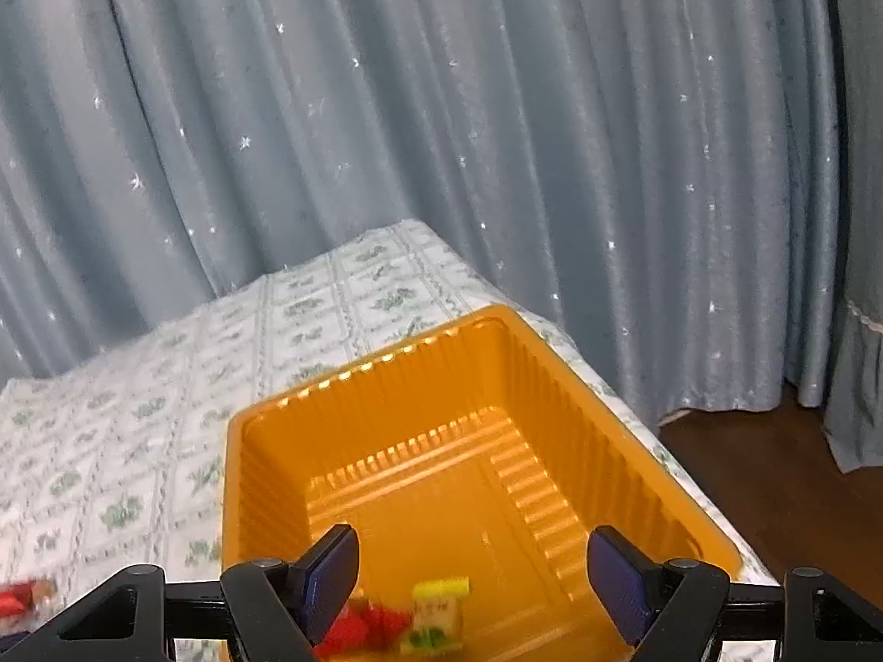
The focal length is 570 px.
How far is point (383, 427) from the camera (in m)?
0.401
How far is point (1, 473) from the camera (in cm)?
55.4
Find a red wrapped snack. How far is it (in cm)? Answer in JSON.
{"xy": [362, 627], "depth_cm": 26.4}
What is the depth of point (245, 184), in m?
0.791
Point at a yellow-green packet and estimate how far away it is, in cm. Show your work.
Location: (437, 616)
Edges: (411, 612), (462, 620)
Span in the image = √((462 − 411)² + (620 − 612)²) = 52 px
Physical span ≈ 2.6 cm
Distance = focal length × physical span / span in the image = 570 × 2.6 / 52 = 28.5 cm
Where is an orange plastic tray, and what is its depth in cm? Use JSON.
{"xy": [256, 483], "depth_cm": 33.9}
